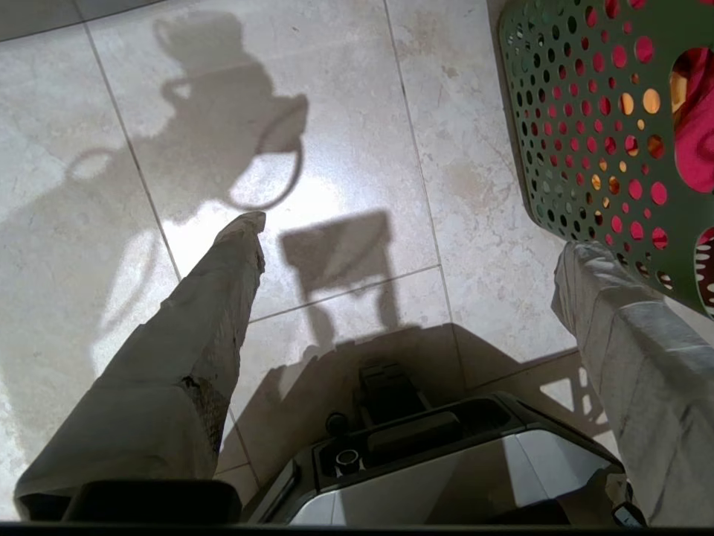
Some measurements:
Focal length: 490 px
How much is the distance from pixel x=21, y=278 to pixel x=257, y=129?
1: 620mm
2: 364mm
2
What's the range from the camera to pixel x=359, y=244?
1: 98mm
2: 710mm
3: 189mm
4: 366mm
2
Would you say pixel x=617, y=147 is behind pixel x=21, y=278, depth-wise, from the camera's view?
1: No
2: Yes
1
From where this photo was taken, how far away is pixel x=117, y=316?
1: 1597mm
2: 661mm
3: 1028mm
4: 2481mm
2
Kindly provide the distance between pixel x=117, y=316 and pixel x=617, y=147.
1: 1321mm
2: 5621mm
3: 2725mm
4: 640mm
4
